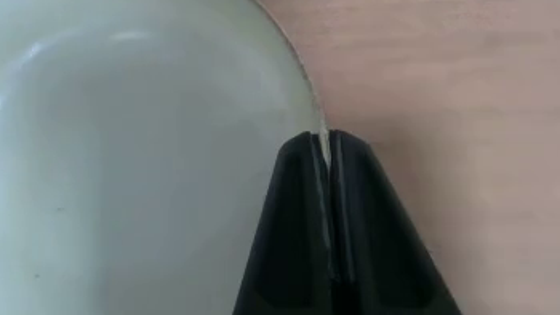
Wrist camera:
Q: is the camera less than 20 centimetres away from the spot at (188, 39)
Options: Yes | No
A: Yes
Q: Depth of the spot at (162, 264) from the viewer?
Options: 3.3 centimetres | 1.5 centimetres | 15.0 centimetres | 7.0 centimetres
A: 15.0 centimetres
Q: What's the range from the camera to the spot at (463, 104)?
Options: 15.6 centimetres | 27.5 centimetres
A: 15.6 centimetres
